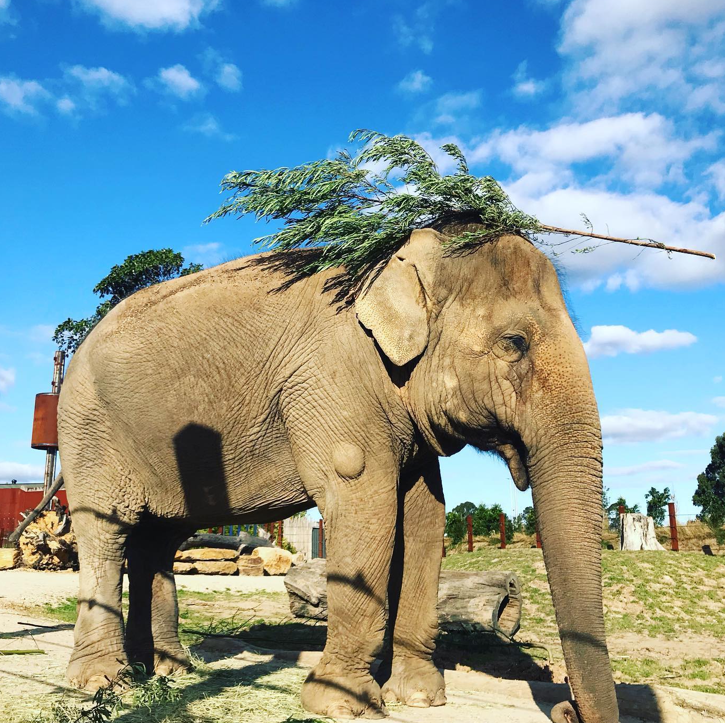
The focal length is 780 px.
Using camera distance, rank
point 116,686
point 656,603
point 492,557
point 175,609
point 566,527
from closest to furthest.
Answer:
point 566,527, point 116,686, point 175,609, point 656,603, point 492,557

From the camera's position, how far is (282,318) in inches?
224

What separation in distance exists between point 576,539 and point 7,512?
38.7m

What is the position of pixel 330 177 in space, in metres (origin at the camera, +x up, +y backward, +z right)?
(1.46, -6.14, -0.25)

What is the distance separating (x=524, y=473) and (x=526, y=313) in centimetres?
102

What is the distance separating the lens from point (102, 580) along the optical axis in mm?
6077

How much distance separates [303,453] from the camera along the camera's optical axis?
5382 mm

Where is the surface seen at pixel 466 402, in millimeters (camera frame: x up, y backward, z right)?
(-263, -5050, 678)

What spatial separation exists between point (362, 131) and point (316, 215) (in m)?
0.78

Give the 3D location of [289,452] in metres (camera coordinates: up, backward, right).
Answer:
(-0.67, -5.73, -0.54)

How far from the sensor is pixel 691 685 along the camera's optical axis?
7469 mm

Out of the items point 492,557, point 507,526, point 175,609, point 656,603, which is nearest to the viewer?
point 175,609

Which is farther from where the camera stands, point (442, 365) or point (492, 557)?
point (492, 557)

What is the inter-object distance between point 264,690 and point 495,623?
4.14 m

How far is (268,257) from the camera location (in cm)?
628

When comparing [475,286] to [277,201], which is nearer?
[475,286]

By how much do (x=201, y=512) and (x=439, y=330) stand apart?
2.40 m

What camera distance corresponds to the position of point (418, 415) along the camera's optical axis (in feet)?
17.2

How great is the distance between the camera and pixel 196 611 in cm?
1264

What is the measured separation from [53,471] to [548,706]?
98.2 ft

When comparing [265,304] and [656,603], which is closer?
[265,304]

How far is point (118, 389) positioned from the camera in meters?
6.10

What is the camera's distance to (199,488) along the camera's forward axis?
595cm
